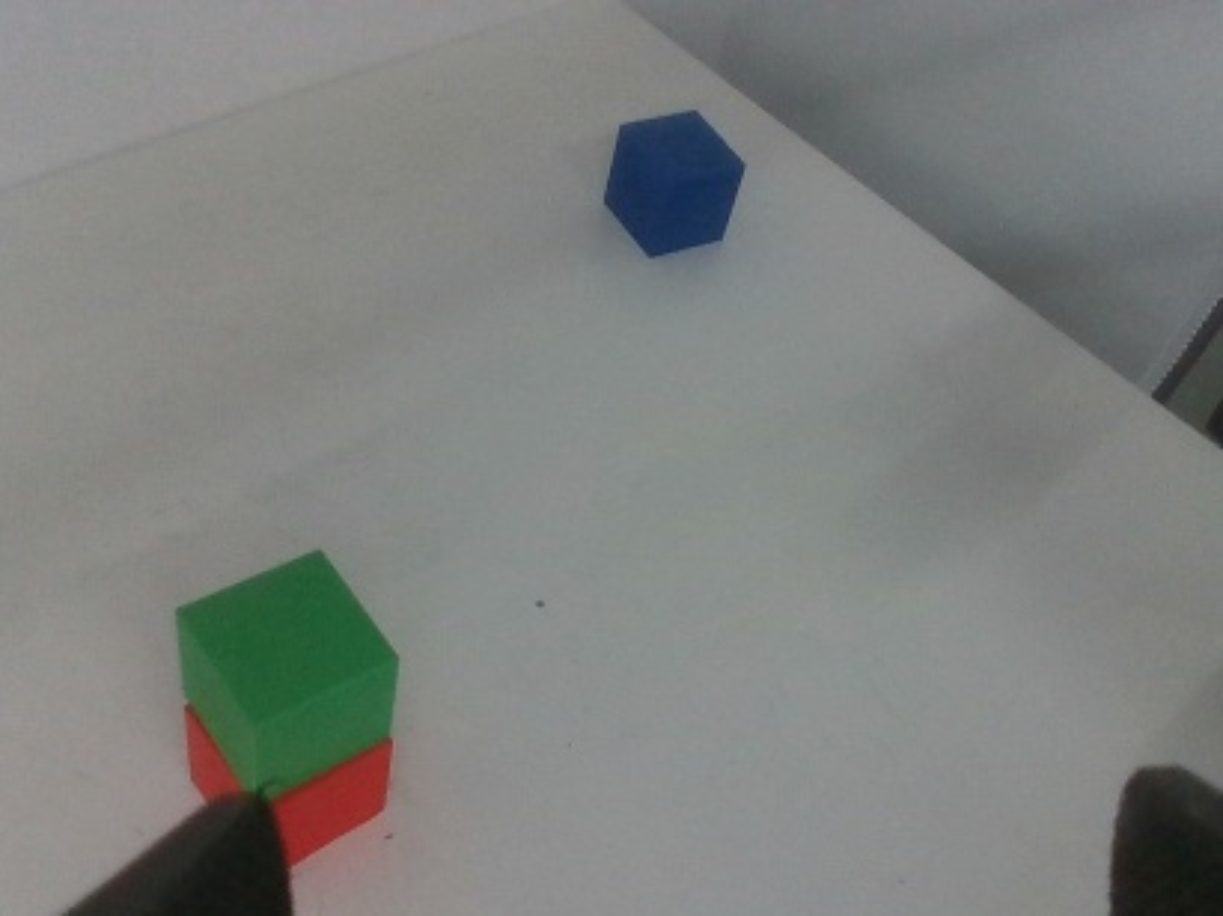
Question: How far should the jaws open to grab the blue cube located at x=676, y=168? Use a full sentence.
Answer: The real width of the blue cube located at x=676, y=168 is roughly 0.079 meters.

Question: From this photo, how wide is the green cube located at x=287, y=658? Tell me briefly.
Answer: The green cube located at x=287, y=658 measures 0.062 meters across.

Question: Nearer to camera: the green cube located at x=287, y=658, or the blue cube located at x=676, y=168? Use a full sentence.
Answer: Between the green cube located at x=287, y=658 and the blue cube located at x=676, y=168, the one that comes first in depth is the green cube.

